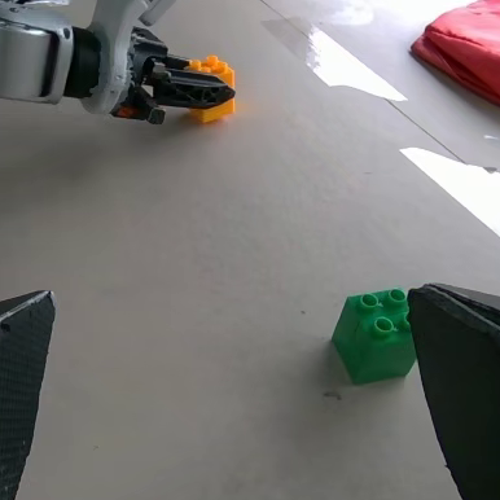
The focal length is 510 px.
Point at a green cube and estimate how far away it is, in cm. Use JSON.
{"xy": [371, 338], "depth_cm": 23.5}
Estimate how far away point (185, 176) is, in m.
0.370
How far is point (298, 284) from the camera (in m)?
0.299
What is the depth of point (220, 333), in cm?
27.6
